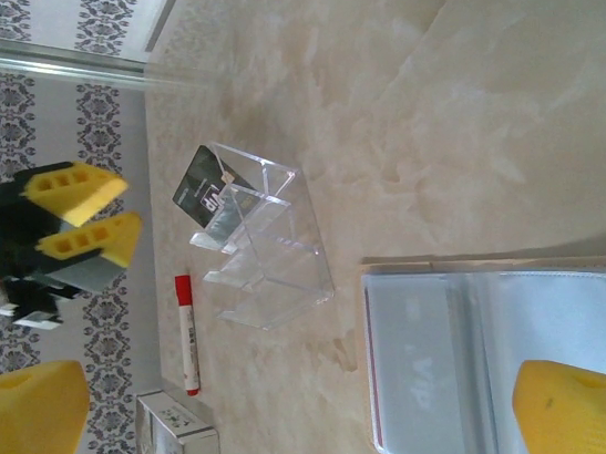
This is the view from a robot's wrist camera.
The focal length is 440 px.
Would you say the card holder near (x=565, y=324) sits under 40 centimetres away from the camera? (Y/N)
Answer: Y.
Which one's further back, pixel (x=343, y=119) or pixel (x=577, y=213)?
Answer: Pixel (x=343, y=119).
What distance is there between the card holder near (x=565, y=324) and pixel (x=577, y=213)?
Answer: Around 4.0 centimetres.
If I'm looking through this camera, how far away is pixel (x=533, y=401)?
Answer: Around 8.8 centimetres.
